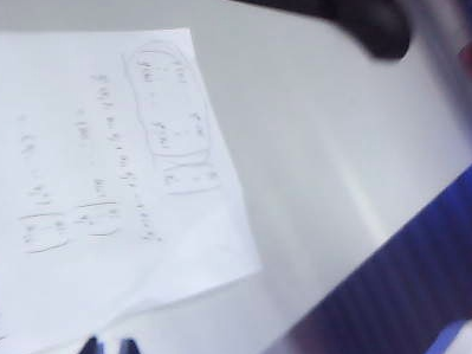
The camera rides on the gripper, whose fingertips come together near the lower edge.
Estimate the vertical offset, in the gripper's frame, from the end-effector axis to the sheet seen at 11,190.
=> 11.9 centimetres down.
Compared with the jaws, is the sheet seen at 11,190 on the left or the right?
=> Left!
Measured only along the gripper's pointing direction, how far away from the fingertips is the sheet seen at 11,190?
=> 21.6 centimetres forward.
